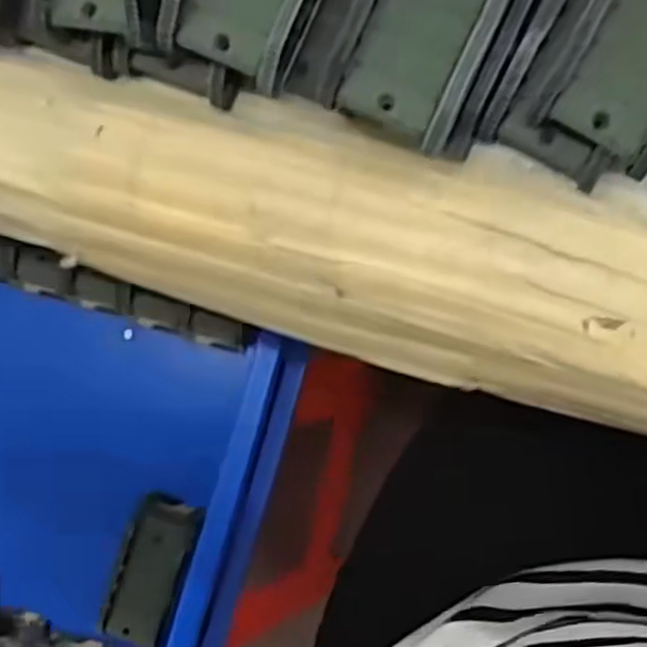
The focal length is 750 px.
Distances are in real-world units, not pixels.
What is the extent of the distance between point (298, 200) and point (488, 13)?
0.086 meters

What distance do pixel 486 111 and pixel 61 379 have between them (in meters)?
0.512

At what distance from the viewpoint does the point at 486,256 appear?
0.253m

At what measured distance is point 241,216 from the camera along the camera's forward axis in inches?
10.74

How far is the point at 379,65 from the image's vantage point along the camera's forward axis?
0.810 feet

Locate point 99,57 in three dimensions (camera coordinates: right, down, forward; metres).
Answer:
(-0.079, -0.095, 0.286)

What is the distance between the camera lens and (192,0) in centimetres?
26.3

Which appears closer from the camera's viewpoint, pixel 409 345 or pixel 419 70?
pixel 419 70

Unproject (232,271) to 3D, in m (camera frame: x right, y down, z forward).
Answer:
(-0.033, -0.018, 0.280)

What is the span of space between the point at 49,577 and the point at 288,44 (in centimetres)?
54.7

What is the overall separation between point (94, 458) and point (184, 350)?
20.5cm

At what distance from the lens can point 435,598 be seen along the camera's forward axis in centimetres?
52.4

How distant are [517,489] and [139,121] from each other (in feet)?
1.267

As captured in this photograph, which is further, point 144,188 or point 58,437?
point 58,437

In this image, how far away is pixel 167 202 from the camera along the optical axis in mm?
280

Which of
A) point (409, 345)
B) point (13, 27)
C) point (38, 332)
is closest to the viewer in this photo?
point (409, 345)

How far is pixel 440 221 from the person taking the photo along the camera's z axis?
25.7 centimetres

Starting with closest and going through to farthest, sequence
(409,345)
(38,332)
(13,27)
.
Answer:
(409,345), (13,27), (38,332)

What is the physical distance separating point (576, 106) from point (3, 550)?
59.7 cm

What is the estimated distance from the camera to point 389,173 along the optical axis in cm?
26.4

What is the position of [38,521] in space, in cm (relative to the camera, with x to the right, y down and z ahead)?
(-24.6, 17.4, 67.3)

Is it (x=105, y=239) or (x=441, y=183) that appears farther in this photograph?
(x=105, y=239)

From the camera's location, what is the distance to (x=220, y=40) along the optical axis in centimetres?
26.2
